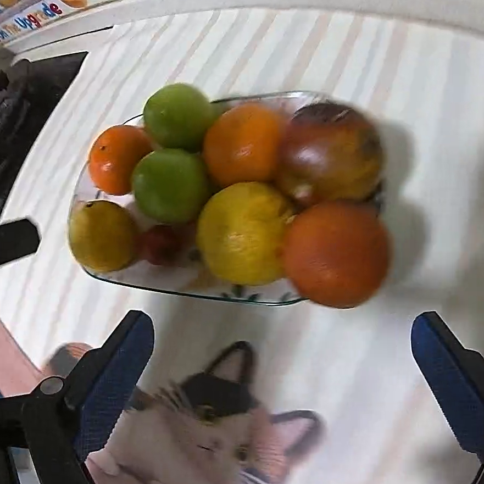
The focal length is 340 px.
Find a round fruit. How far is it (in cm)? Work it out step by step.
Position in the image: (337, 247)
Edges: (282, 254), (389, 254)
Span in the image = 389 − 282 = 107 px
Real span ≈ 5.0 cm
Distance from the camera = focal length × real span / span in the image = 340 × 5.0 / 107 = 15.9 cm
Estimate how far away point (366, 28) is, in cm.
28.6
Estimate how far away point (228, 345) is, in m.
0.226
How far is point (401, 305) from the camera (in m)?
0.204
